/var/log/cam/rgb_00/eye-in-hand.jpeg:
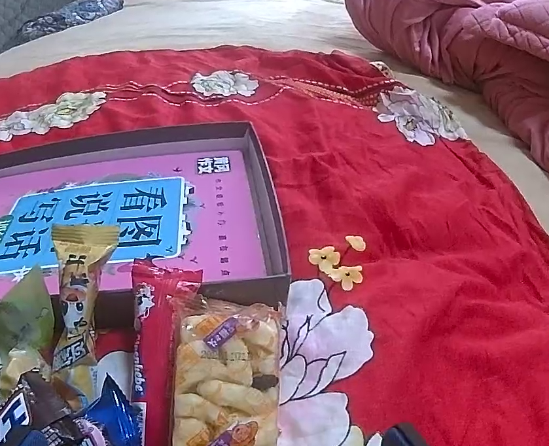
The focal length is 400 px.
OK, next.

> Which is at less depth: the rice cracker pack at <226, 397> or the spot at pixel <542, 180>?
The rice cracker pack at <226, 397>
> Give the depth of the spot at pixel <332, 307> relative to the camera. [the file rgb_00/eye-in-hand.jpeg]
24.9cm
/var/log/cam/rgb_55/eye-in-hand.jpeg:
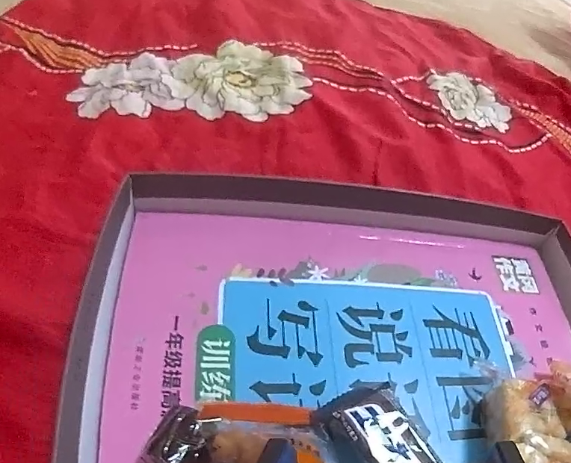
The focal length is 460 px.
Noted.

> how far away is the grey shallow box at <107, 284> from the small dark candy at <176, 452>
10.4cm
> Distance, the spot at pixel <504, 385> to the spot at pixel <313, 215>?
15.3cm
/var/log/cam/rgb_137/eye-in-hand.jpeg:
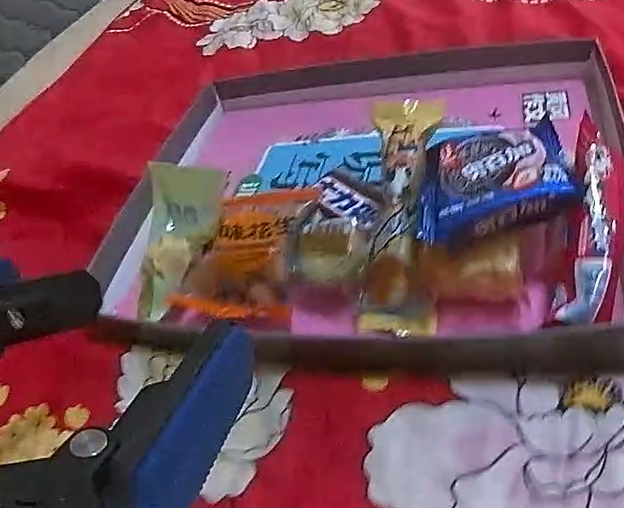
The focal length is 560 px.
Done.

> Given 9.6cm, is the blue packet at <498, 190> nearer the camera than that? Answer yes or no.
No
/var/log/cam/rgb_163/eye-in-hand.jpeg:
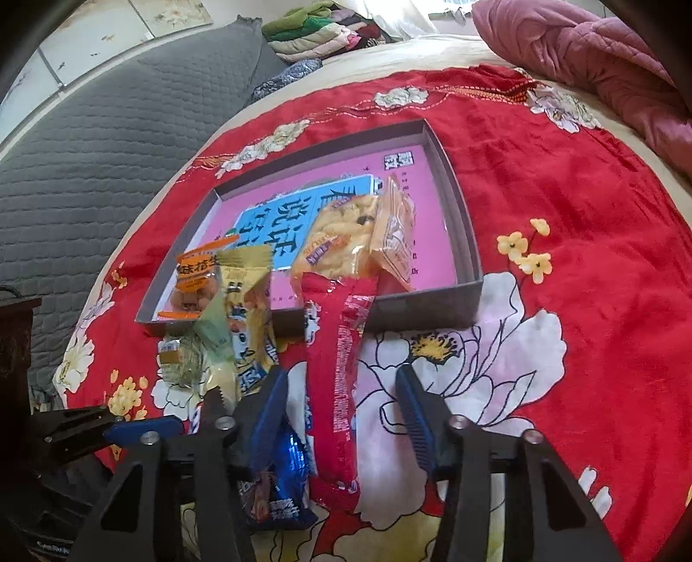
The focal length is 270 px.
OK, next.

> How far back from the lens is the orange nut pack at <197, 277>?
19.1cm
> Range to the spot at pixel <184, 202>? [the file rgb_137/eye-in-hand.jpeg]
31.0cm
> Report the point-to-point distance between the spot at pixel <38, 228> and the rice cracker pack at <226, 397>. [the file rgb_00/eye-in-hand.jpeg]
24.1cm
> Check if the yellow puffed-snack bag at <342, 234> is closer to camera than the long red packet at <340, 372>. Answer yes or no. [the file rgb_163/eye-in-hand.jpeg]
No
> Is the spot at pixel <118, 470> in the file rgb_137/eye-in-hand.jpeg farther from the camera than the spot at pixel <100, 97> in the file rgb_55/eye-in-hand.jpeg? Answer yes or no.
No
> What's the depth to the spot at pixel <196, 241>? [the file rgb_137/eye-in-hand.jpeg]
29.7cm
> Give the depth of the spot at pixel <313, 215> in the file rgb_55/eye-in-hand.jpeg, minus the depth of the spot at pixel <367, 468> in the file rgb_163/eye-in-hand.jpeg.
17.8cm
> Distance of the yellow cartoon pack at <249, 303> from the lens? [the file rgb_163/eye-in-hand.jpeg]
11.7cm
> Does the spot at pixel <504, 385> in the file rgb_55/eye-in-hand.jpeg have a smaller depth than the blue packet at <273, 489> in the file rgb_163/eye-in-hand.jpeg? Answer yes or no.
No
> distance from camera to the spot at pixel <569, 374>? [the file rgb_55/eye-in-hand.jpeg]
22.9cm
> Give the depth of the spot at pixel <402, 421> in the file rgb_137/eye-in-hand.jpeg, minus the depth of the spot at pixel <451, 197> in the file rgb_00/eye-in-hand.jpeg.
-13.7cm
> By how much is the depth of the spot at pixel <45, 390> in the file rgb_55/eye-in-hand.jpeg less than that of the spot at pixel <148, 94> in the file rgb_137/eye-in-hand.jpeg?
31.4cm
